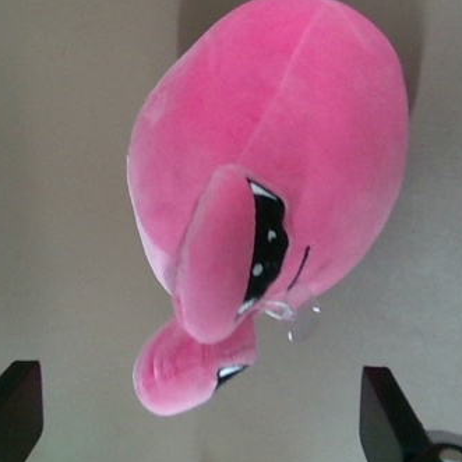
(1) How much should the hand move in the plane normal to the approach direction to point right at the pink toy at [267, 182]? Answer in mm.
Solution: right: 23 mm, up: 62 mm
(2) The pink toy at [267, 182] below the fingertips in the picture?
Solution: no
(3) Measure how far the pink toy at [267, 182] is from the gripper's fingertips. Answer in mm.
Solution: 91 mm
